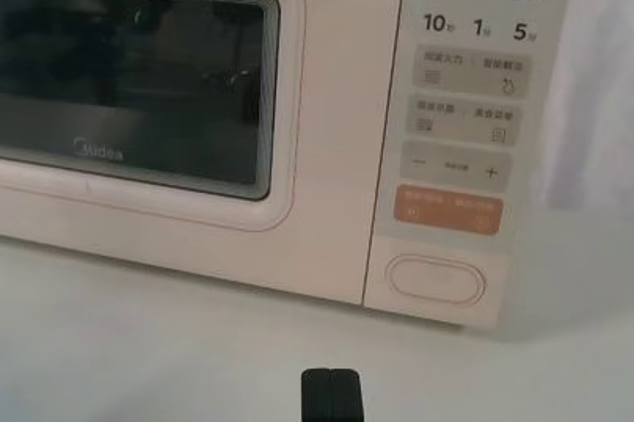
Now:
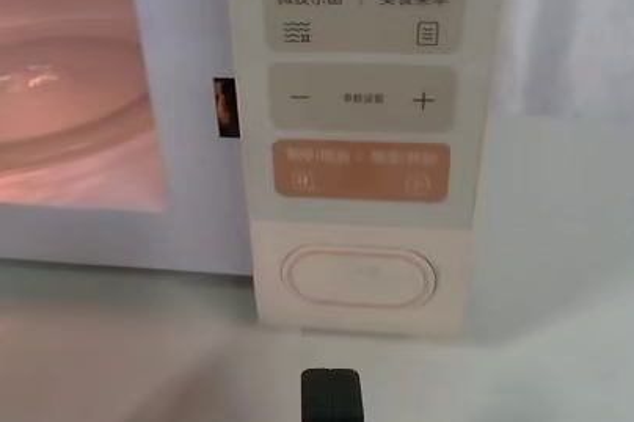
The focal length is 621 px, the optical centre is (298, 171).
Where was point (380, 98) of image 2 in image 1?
[466, 167]
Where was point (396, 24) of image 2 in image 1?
[481, 127]
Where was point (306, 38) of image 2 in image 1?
[429, 128]
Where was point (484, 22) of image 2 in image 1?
[530, 132]
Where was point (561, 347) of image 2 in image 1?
[560, 351]
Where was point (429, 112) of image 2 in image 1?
[493, 179]
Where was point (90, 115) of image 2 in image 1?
hidden
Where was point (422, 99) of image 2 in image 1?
[491, 171]
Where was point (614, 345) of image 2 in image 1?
[596, 355]
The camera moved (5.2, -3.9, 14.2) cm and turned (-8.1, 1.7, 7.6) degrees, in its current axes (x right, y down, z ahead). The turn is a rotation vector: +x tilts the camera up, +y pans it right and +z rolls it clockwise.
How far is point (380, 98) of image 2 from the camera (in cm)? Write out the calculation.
Same point in image 1: (466, 167)
Lens distortion: small
With the camera's turn undone = (466, 167) rotated by (8.1, -1.7, -7.6) degrees = (441, 58)
Disparity in x = 441 - 380 = 61 px
Pixels from centre = 441 - 298 = 143 px
Depth = (focal length * move right - pixels from centre * move ahead) / disparity = (621 * 5.2 - 143 * 14.2) / 61 = (3229.2 - 2030.6) / 61 = 1198.6 / 61 = 19.6 cm
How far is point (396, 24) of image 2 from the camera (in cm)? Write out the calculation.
Same point in image 1: (481, 127)
Lens distortion: small
With the camera's turn undone = (481, 127) rotated by (8.1, -1.7, -7.6) degrees = (452, 15)
Disparity in x = 452 - 396 = 56 px
Pixels from centre = 452 - 298 = 154 px
Depth = (focal length * move right - pixels from centre * move ahead) / disparity = (621 * 5.2 - 154 * 14.2) / 56 = (3229.2 - 2186.8) / 56 = 1042.4 / 56 = 18.6 cm
